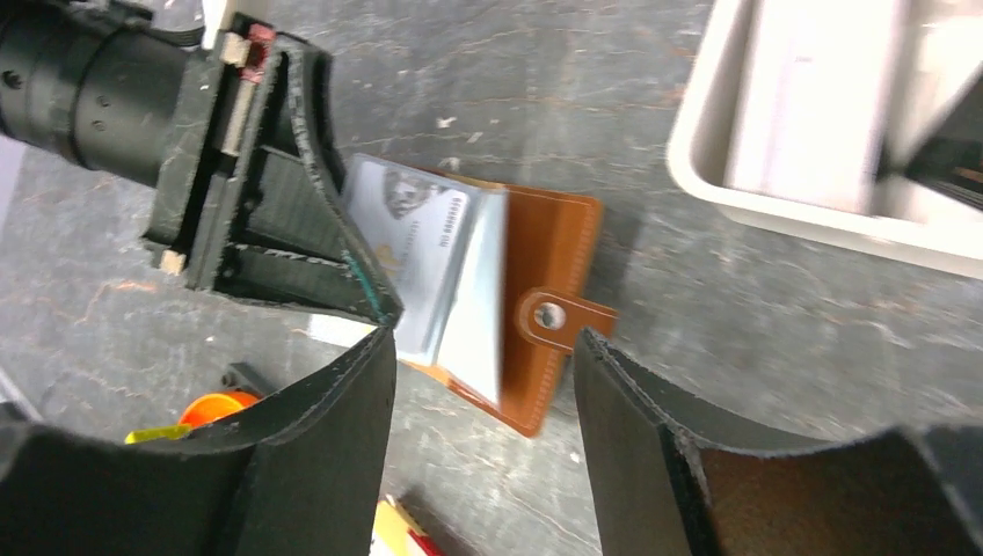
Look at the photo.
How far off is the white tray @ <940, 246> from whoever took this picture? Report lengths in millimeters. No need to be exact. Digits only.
127

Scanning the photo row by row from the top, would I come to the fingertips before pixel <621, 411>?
yes

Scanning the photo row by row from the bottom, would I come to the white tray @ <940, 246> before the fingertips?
no

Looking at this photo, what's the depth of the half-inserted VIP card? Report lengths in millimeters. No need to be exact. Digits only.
243

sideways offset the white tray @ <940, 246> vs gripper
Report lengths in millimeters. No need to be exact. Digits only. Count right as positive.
117

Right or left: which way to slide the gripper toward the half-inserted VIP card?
left

